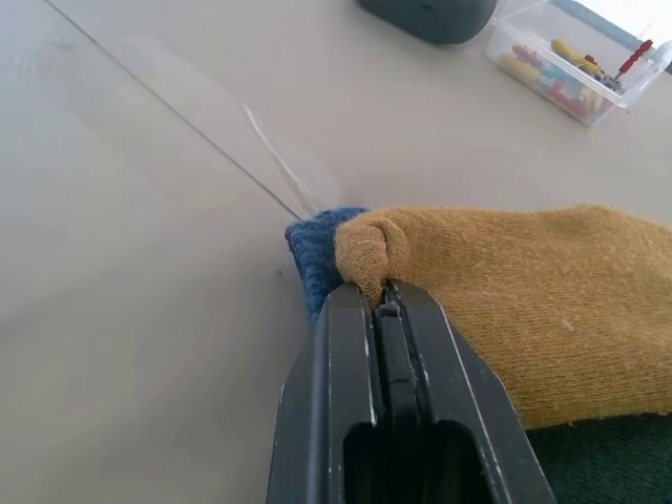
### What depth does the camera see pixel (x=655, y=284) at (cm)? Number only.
12.4

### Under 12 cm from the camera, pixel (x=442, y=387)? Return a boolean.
True

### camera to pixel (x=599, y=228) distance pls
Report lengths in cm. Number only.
13.1

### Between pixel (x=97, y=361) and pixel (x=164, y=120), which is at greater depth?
pixel (x=164, y=120)

